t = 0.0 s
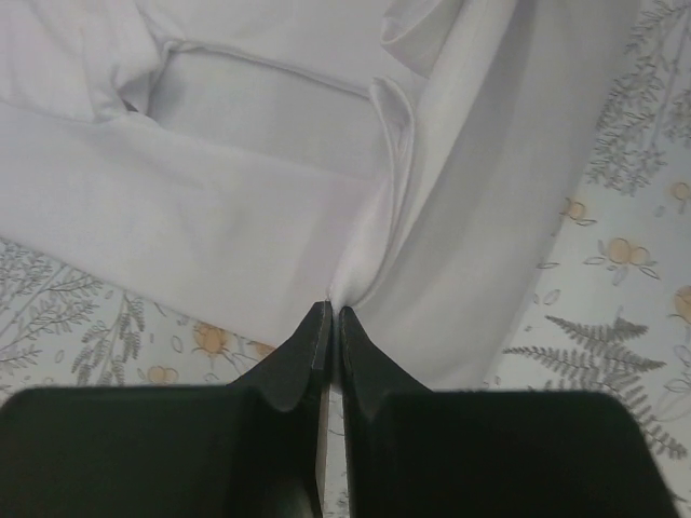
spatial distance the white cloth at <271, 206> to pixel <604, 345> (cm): 19
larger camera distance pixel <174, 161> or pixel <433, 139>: pixel <174, 161>
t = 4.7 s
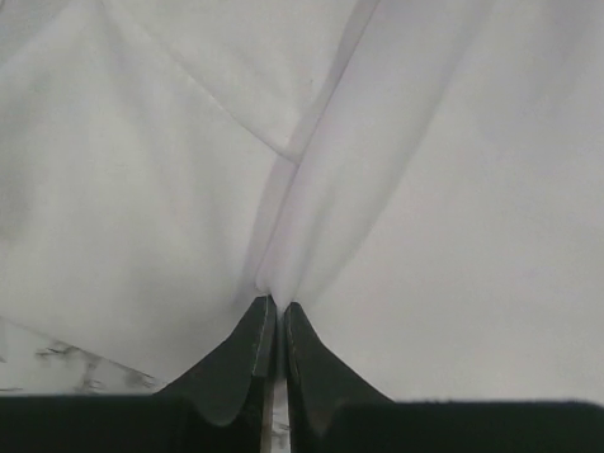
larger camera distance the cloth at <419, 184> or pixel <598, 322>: pixel <598, 322>
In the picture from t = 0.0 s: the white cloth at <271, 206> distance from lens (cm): 23
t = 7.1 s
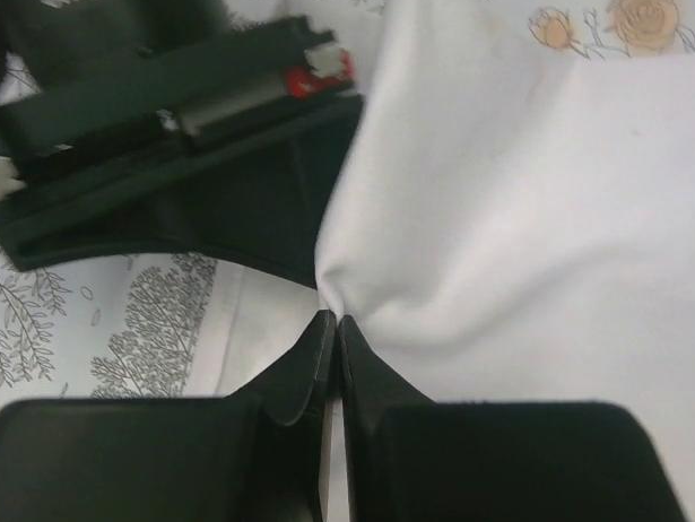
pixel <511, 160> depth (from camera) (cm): 20
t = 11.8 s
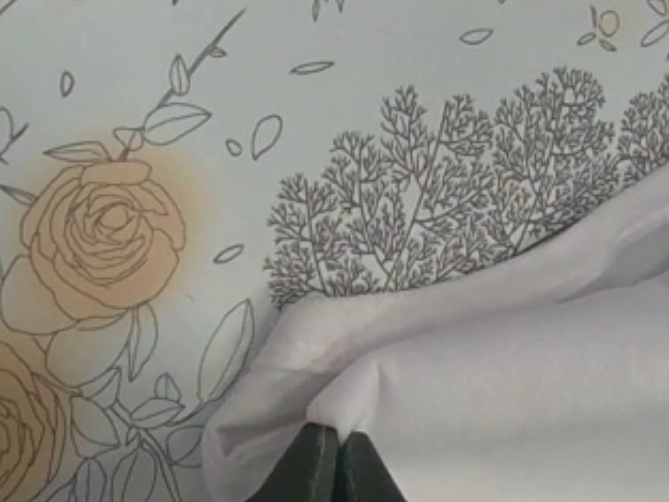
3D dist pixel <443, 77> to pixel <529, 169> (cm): 3
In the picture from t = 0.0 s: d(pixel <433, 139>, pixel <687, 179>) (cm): 15
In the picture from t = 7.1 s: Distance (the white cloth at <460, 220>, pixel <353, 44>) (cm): 9
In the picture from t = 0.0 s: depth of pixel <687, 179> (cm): 21
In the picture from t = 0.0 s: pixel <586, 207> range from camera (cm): 22
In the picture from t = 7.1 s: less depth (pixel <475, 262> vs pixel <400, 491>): pixel <400, 491>
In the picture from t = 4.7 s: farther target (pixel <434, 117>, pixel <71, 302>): pixel <434, 117>
